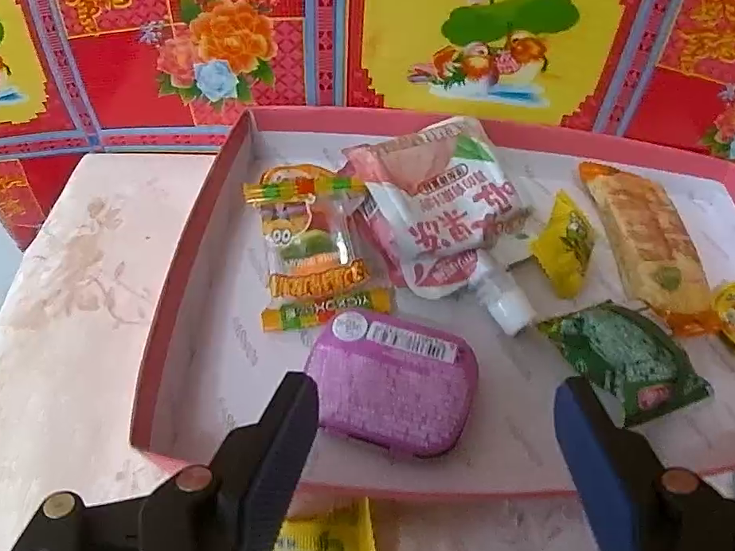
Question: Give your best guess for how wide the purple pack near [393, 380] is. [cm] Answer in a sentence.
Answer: The breadth of the purple pack near [393, 380] is about 5.6 centimeters.

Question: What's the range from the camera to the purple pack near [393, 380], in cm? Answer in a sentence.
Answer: The purple pack near [393, 380] appears at a camera distance of 15.7 centimeters.

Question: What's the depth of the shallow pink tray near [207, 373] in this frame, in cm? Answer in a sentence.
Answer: Seen from the camera, the shallow pink tray near [207, 373] lies at a depth of 16.6 centimeters.

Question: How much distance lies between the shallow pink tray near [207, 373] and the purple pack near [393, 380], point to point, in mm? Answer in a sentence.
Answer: Going straight from the shallow pink tray near [207, 373] to the purple pack near [393, 380] covers 73 millimeters.

